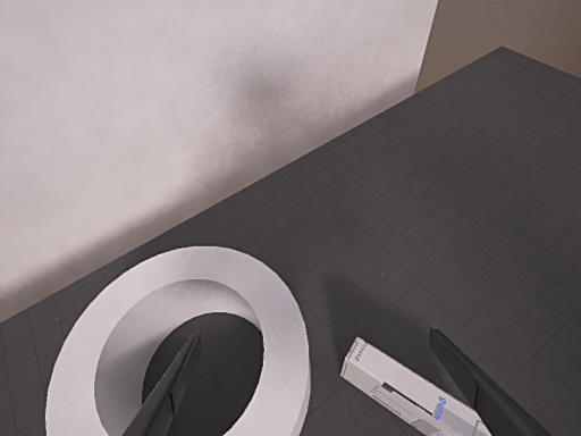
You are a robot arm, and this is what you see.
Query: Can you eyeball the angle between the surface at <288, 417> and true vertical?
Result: 89 deg
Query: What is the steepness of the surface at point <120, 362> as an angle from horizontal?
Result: 90 deg
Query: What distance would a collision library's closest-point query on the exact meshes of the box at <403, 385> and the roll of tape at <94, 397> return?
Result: 17 millimeters
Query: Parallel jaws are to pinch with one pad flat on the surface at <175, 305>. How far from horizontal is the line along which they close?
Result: 0 deg
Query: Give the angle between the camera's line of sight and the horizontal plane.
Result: 54 deg
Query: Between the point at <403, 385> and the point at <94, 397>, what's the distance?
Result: 132 millimeters
